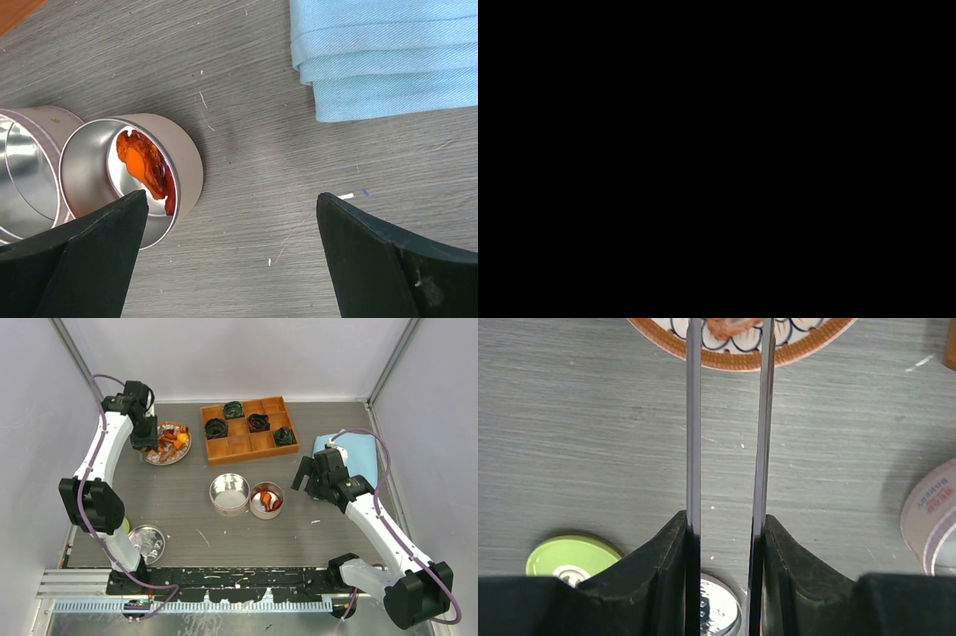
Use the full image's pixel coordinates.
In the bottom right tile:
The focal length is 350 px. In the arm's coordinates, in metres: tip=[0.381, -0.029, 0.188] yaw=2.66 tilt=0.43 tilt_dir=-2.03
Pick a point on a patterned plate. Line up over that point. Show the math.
Patterned plate: at (710, 348)
Where the gripper would land: (726, 412)
Error right in the image ≈ -0.012 m
Error up in the image ≈ 0.056 m
Image right, in the arm's axes = (cos(yaw), sin(yaw)) = (cos(2.66), sin(2.66)) = (-0.886, 0.463)
Image up, in the arm's axes = (-sin(yaw), cos(yaw)) = (-0.463, -0.886)
Move = error right · image right + error up · image up = -0.012 · (-0.886, 0.463) + 0.056 · (-0.463, -0.886) = (-0.015, -0.055) m
New position = tip + move = (0.381, -0.029) + (-0.015, -0.055) = (0.366, -0.084) m
Distance to move = √((-0.015)² + (-0.055)²) = 0.057 m
Lined up already (within 0.02 m)? 0.057 ≥ 0.02, so no
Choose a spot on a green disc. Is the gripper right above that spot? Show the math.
Green disc: at (572, 556)
Where the gripper would land: (726, 412)
Error right in the image ≈ -0.160 m
Error up in the image ≈ -0.155 m
Image right, in the arm's axes = (cos(yaw), sin(yaw)) = (cos(2.66), sin(2.66)) = (-0.886, 0.463)
Image up, in the arm's axes = (-sin(yaw), cos(yaw)) = (-0.463, -0.886)
Move = error right · image right + error up · image up = -0.160 · (-0.886, 0.463) + (-0.155) · (-0.463, -0.886) = (0.214, 0.063) m
New position = tip + move = (0.381, -0.029) + (0.214, 0.063) = (0.595, 0.034) m
Distance to move = √(0.214² + 0.063²) = 0.223 m
Lined up (within 0.02 m)? 0.223 ≥ 0.02, so no
